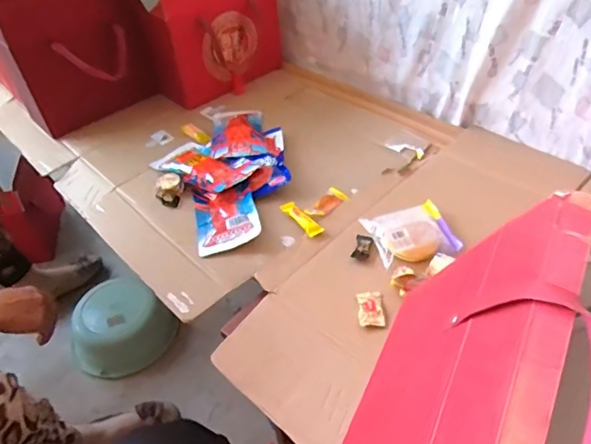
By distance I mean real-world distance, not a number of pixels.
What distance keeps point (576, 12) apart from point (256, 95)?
1.962 feet

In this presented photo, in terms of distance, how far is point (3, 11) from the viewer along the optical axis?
0.857 meters

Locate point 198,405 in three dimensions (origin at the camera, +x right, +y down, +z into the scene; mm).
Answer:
(-208, 394, 1070)

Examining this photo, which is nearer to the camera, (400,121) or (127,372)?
(400,121)

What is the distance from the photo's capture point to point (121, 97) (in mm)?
1033

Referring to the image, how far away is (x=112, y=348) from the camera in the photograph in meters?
1.129

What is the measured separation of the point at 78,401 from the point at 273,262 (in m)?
0.687

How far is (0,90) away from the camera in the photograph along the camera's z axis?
3.579 feet

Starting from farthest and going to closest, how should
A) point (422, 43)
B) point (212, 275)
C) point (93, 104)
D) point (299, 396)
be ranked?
1. point (93, 104)
2. point (422, 43)
3. point (212, 275)
4. point (299, 396)

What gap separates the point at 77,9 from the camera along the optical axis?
0.970 meters

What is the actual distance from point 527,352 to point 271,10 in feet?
3.224

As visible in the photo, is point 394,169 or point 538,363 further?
point 394,169

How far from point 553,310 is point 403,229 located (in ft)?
1.465

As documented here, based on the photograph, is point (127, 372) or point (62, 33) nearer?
point (62, 33)

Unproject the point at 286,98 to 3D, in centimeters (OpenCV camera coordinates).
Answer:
(-1.8, -25.8, 103.4)

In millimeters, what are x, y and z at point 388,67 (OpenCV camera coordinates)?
(187, -311, 991)

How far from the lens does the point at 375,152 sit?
2.847 feet

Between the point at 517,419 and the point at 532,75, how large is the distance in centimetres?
70.5

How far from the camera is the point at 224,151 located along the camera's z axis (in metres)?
0.864

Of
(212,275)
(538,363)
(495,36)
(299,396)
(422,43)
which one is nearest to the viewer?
(538,363)

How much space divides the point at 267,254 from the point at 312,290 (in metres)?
0.089

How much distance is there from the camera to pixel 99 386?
1.121 metres

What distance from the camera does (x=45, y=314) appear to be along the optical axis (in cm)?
78.5
